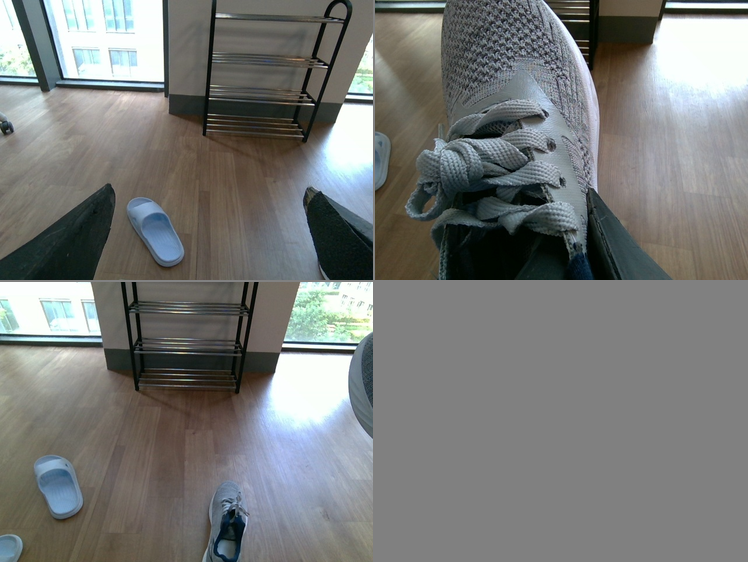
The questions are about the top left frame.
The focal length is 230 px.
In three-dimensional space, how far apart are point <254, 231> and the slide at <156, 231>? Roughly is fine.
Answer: Approximately 28 cm.
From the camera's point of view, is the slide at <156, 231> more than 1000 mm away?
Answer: no
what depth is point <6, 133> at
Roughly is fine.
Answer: Around 110 cm.
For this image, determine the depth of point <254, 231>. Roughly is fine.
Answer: Its depth is about 67 cm.
